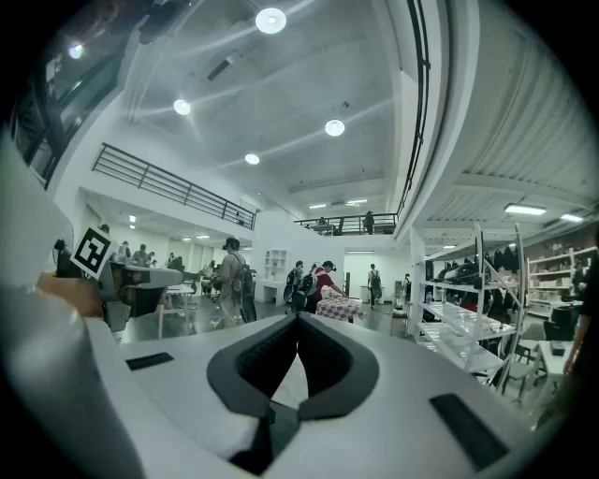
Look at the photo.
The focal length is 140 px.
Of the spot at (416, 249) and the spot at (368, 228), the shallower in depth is the spot at (416, 249).
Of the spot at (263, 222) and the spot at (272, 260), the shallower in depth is the spot at (272, 260).
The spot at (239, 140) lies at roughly 16.1 feet from the camera.
